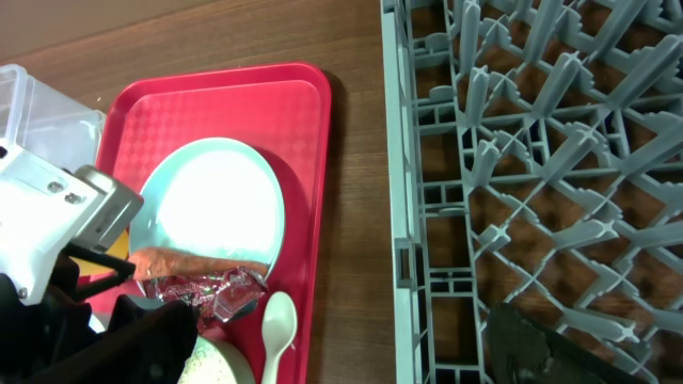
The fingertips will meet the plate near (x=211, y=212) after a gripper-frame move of 135 mm left, 102 mm down and 251 mm forward.
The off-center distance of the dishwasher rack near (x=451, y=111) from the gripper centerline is 98 mm right.
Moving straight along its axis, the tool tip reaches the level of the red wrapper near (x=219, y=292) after 171 mm.
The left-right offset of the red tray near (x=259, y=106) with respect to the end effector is 89 mm left.
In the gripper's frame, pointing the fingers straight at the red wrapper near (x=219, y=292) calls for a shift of 108 mm left and 140 mm down.
